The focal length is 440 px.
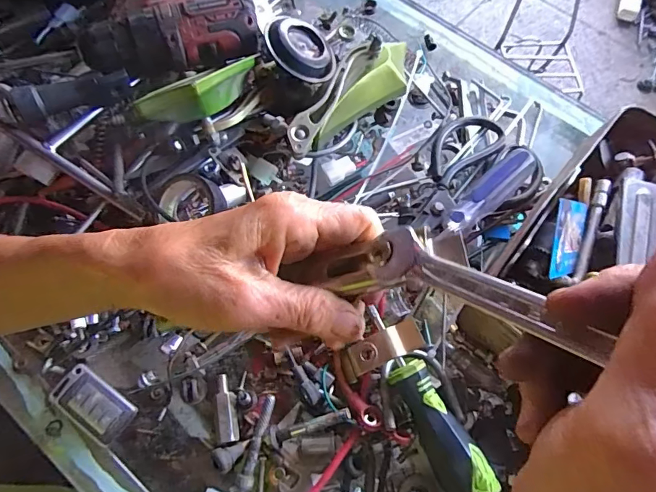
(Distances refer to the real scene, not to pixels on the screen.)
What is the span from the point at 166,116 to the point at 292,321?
7.70 inches

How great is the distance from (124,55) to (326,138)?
0.592 feet

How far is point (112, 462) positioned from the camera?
12.34 inches

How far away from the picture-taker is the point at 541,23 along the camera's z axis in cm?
193.9

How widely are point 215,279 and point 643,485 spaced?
156 mm

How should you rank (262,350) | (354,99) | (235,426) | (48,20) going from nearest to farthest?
(235,426) → (262,350) → (354,99) → (48,20)

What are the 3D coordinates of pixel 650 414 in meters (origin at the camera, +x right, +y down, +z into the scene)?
(0.075, 0.039, 0.104)

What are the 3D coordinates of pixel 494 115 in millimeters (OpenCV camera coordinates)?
(164, -128, 437)

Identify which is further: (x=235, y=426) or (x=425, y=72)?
(x=425, y=72)

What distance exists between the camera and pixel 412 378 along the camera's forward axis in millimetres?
302

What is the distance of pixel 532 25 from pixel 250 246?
2197 millimetres

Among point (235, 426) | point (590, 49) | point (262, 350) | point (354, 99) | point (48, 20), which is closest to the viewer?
point (235, 426)

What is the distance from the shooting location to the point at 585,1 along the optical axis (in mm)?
1975

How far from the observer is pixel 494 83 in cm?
46.4

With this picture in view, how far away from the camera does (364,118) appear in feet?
1.39

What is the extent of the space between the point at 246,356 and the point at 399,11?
0.41 meters

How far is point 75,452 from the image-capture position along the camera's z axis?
0.32m

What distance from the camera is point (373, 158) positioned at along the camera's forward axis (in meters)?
0.41

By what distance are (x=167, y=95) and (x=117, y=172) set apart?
0.299ft

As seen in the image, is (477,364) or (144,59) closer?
(477,364)

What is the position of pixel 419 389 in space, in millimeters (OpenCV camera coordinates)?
(62, 97, 300)

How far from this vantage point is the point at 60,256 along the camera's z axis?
0.23m
